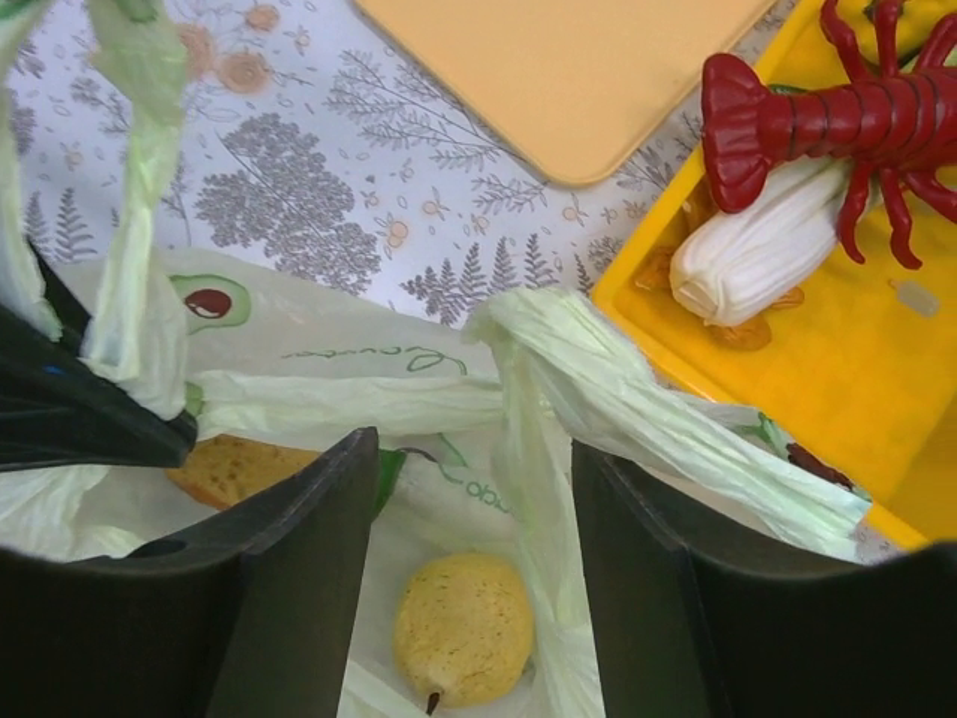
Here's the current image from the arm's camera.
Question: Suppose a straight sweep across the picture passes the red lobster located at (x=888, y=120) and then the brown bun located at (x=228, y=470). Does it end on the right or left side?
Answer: left

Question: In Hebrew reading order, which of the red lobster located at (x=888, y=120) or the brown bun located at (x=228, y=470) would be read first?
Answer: the red lobster

